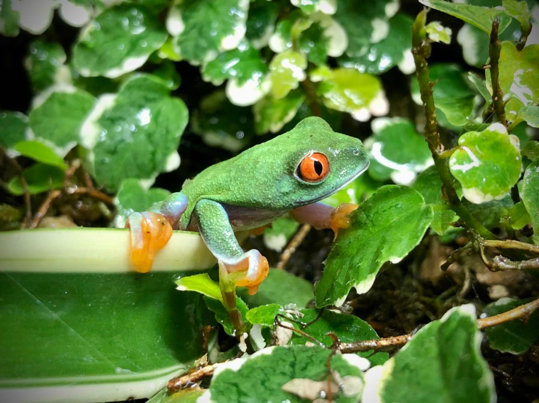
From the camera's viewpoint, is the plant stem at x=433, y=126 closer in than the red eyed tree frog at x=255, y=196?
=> Yes
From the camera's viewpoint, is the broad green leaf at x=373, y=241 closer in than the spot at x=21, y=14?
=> Yes
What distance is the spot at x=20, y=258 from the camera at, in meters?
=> It's 0.12 m away.
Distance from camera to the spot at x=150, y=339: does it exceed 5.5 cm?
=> Yes
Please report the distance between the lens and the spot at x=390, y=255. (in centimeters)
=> Roughly 13 cm.
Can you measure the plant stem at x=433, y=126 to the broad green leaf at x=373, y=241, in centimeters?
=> I'd say 3 cm.
